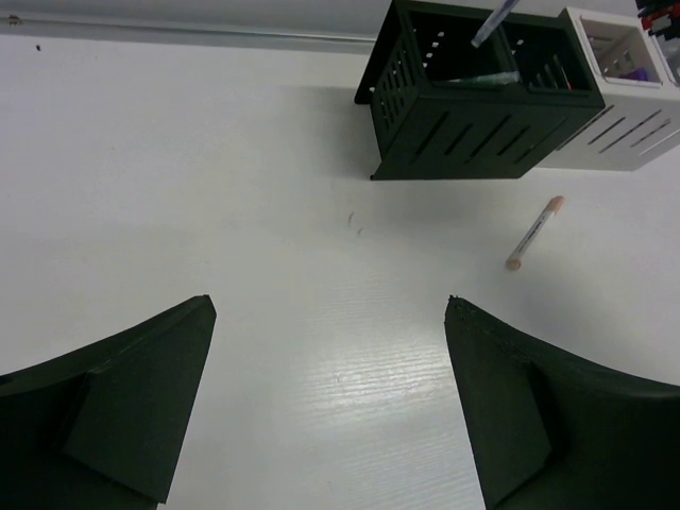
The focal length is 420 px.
- Please check if the fingers are aligned to the black box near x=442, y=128 within 2in. Reply YES or NO.
- NO.
- Robot self-check: advance 18in in gripper direction; still short of the black box? Reply YES or NO.
- NO.
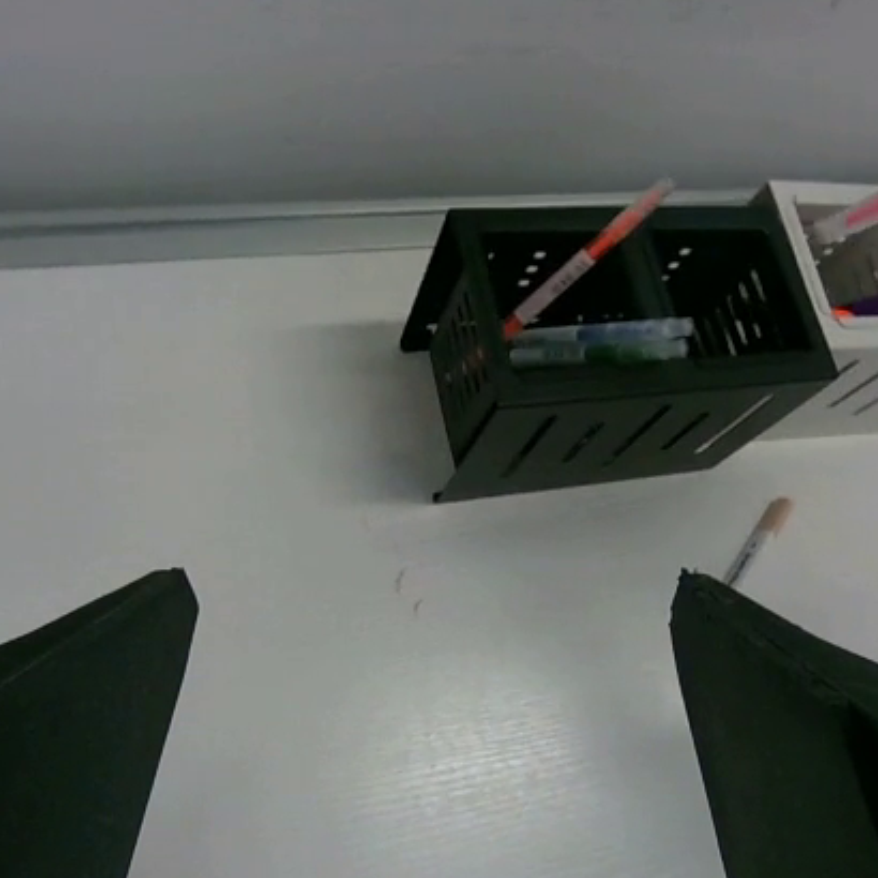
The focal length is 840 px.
- Robot self-check: advance 6.6in in gripper direction; still short of the pink-and-white marker near x=831, y=228? Reply YES or NO.
- YES.
